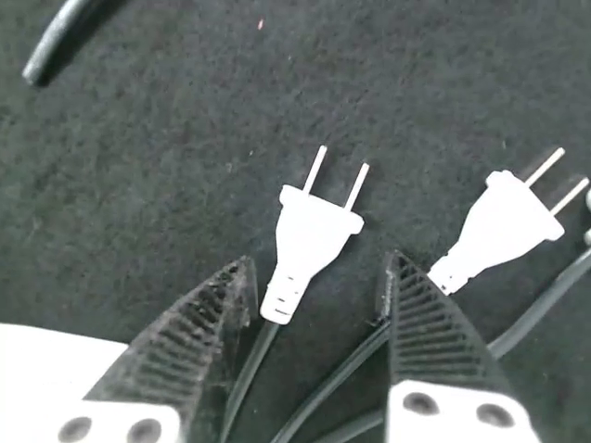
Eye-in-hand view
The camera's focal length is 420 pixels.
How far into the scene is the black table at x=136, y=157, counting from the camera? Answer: 12.0 cm.
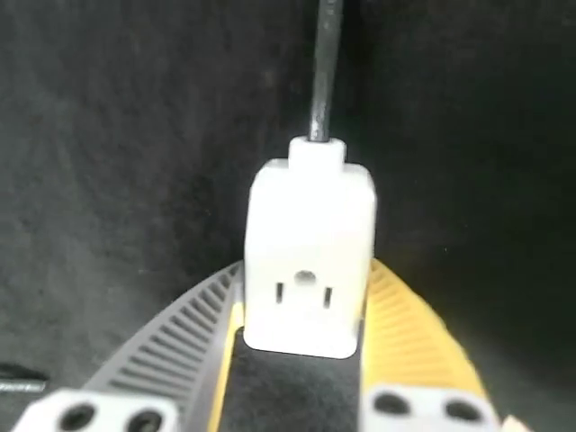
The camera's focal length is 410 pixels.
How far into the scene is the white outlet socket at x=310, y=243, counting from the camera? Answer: 10.4 cm.
